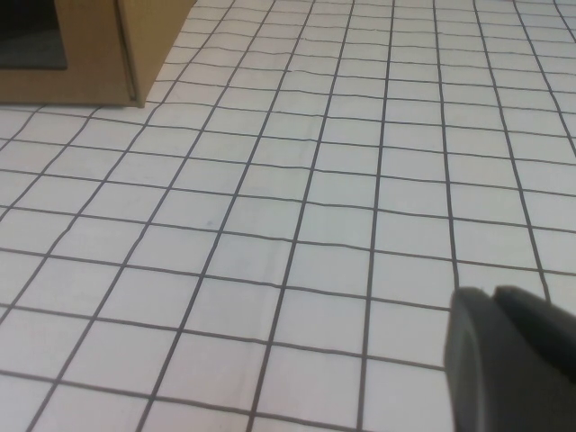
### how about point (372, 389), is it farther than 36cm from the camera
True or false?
false

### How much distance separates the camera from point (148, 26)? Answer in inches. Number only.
18.7

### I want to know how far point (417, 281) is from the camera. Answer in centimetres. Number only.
30.6

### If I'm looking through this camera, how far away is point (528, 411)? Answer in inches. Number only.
2.7

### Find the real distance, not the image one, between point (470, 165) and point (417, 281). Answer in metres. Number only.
0.129

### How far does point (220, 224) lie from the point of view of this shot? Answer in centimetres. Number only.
34.5

